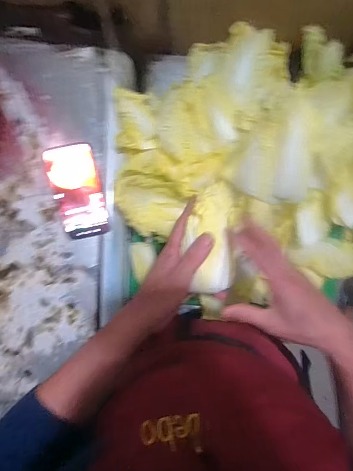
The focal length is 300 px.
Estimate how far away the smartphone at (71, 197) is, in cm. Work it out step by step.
Edge pixels: (65, 144), (89, 237)
Actual span across the line of sight ≈ 17.1 cm
Span in pixels = √((89 − 65)² + (237 − 144)²) = 96 px
Depth = focal length × actual span ÷ span in pixels = 300 × 17.1 ÷ 96 = 53.4 cm
